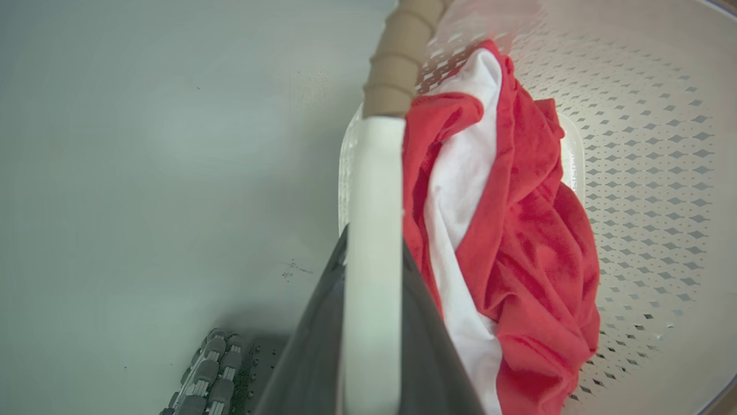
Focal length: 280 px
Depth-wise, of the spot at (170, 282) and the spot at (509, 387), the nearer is the spot at (509, 387).
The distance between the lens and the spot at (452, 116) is 11.6 centimetres.
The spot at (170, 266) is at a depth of 31.3 centimetres.
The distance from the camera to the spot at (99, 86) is 26.0 centimetres.
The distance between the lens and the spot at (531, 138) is 14.0 centimetres.
